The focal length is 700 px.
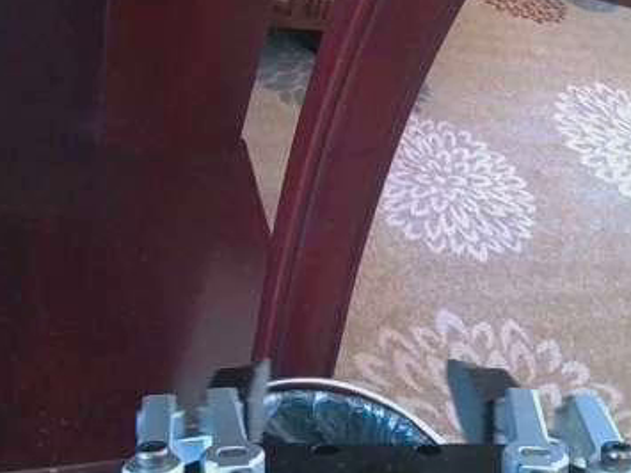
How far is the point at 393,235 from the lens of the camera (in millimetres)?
1007

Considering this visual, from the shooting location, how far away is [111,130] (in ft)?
2.766

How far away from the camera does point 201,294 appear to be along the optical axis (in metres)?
0.746

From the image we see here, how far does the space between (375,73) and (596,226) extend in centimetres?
83.2

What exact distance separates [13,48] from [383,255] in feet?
1.728

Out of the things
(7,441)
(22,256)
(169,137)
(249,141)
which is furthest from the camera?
(249,141)

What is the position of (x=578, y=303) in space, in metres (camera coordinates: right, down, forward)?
(0.383, 0.097, 1.006)

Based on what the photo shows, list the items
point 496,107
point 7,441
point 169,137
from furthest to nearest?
point 496,107
point 169,137
point 7,441

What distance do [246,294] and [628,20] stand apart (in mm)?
1565

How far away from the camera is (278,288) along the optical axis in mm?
550

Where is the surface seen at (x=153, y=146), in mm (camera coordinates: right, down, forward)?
(-201, -112, 869)

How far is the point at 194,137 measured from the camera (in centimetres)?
87.9

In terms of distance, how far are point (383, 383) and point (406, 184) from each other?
1.250 feet

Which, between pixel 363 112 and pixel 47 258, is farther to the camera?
pixel 47 258

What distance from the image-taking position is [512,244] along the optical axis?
1.062m

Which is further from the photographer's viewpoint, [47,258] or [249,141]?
[249,141]

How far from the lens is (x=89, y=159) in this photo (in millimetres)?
828

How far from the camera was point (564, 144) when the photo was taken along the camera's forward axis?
4.270 ft

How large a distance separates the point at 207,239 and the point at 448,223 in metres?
0.418

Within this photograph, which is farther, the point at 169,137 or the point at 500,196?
the point at 500,196

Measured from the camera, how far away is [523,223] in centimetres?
110.5

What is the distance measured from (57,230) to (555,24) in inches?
54.79

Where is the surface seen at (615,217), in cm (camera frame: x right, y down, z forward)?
(51.4, -3.2, 117.9)
